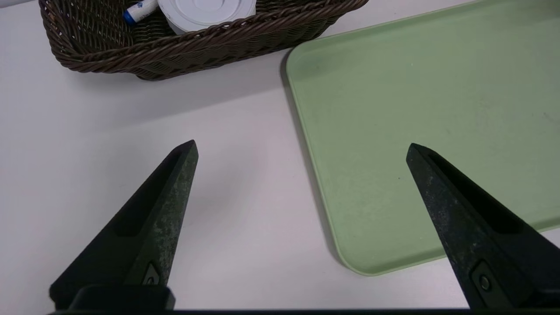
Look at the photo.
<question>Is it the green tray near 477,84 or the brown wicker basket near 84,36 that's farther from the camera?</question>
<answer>The green tray, by depth.</answer>
